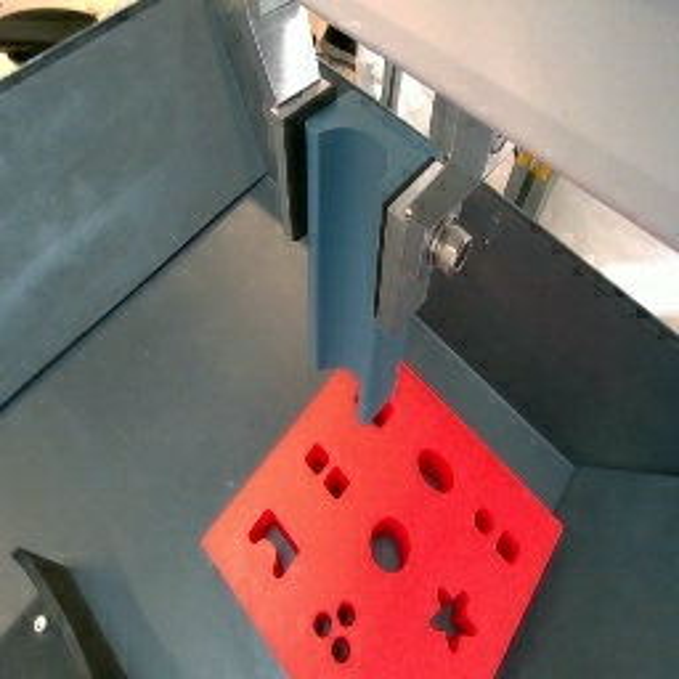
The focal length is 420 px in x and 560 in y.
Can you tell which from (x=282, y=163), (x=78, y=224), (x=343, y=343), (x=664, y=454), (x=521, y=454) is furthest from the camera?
(x=78, y=224)

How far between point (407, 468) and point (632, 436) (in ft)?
0.690

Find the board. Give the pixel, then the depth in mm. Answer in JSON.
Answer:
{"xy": [438, 531], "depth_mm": 366}

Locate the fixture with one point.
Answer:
(54, 624)

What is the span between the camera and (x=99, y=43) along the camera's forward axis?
0.486 m

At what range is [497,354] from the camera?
45.8 cm

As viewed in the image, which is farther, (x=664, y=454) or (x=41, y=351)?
(x=41, y=351)

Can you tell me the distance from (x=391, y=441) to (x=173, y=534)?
22.6cm

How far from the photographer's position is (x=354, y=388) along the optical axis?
420 mm

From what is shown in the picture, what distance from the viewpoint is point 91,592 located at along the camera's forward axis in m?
0.387

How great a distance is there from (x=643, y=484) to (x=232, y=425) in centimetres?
40.4

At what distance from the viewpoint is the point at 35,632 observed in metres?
0.366

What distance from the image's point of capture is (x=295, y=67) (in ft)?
0.422

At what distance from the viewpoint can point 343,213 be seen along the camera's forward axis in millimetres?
148

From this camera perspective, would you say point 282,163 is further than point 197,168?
No

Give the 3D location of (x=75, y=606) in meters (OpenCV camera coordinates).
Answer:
(-0.224, 0.175, 0.358)

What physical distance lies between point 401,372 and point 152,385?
0.281m

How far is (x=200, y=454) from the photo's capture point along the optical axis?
44.1cm

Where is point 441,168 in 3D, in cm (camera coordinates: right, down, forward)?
(3.0, -3.5, 11.4)
